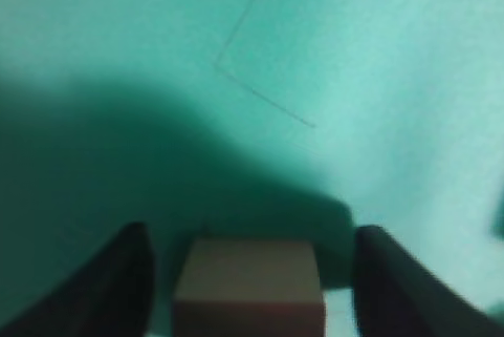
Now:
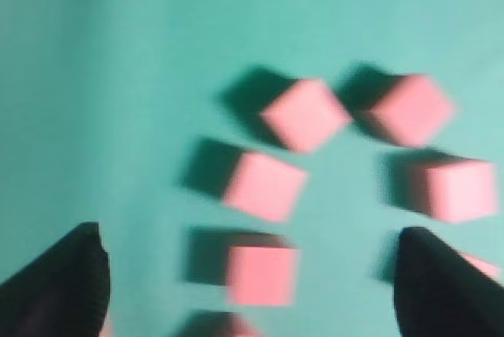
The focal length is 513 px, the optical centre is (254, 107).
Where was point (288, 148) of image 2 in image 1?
out of view
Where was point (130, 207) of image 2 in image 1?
[386, 42]
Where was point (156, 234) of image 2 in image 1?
[426, 117]
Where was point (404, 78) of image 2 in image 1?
out of view
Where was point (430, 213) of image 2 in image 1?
out of view
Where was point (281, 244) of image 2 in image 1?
out of view
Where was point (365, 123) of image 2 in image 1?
out of view
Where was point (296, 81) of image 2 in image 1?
out of view
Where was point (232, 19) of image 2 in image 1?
out of view
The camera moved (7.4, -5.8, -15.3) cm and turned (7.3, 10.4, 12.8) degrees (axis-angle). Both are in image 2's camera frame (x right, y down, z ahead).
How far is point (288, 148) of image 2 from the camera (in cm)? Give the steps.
Same point in image 1: out of view, so can't triangulate
Depth by eye ≈ 28.9 cm
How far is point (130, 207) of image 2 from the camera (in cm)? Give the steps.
Same point in image 1: (386, 42)
Lens distortion: small
With the camera's turn undone = (386, 42) rotated by (-7.3, -10.4, -12.8) degrees = (280, 92)
Disparity in x = 280 - 130 = 150 px
Pixels from centre = 280 - 254 = 26 px
Depth = (focal length × move right - pixels from centre × move ahead) / disparity = (513 × 7.4 - 26 × (-15.3)) / 150 = (3796.2 - (-397.8)) / 150 = 4194 / 150 = 28.0 cm
